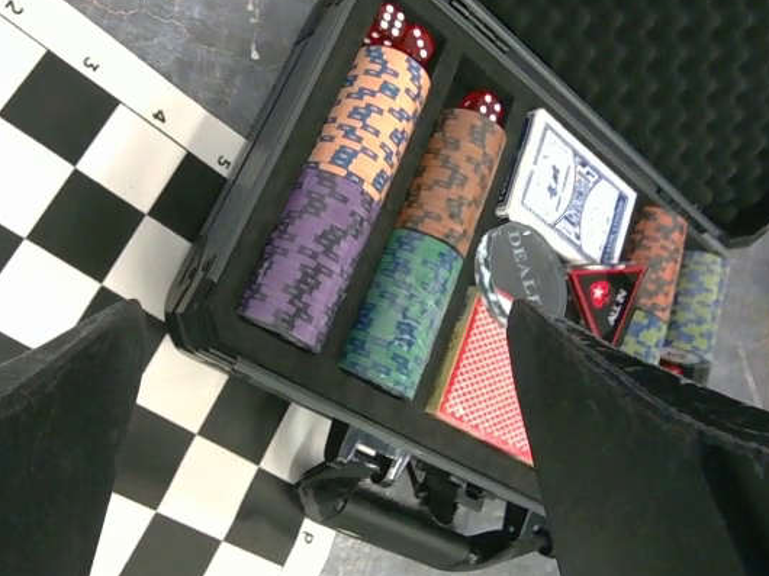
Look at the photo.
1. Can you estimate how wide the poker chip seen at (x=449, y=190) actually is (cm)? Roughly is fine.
3cm
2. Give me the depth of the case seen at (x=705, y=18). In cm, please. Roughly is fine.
35cm
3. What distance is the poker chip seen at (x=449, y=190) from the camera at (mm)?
286mm
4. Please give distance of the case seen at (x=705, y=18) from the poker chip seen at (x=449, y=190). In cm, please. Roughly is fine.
20cm
